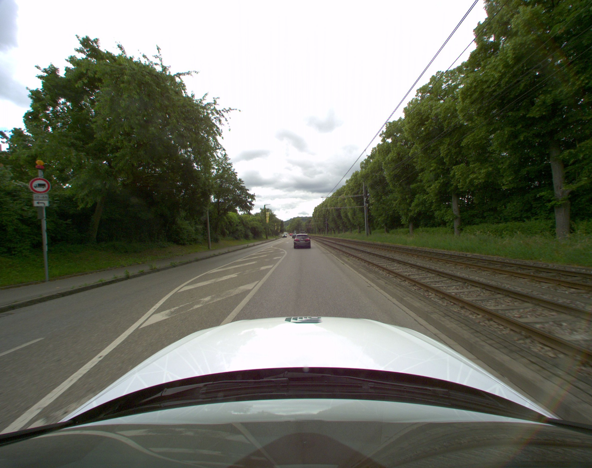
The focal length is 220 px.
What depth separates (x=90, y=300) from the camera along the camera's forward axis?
232 inches

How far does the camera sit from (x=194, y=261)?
15.2 meters

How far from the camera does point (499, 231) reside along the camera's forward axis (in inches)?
599

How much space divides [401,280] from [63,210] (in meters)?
17.9

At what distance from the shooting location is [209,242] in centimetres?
2445

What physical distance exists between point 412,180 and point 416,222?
243 inches

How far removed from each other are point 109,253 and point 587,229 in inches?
1023

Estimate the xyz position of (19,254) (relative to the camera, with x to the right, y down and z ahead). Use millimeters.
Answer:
(-12516, 951, 9864)

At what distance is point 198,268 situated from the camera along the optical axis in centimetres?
1104

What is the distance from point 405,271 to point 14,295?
514 inches

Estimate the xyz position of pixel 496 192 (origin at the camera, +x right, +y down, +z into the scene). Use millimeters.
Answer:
(14896, -3034, 16817)

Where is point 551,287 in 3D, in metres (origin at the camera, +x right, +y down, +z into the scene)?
(6.52, 1.40, 5.75)

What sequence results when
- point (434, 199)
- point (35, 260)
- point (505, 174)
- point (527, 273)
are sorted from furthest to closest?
1. point (434, 199)
2. point (505, 174)
3. point (35, 260)
4. point (527, 273)

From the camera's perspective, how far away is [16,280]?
782cm

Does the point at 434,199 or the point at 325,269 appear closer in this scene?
the point at 325,269

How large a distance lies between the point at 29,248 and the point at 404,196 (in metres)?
30.3

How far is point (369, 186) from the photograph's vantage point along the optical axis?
35.5 meters

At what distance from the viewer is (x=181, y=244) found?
22.5m

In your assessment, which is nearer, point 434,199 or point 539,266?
point 539,266

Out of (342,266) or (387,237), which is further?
(387,237)

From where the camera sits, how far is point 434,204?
22.2m

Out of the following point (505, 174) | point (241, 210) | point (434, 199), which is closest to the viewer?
point (505, 174)

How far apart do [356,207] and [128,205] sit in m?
35.8
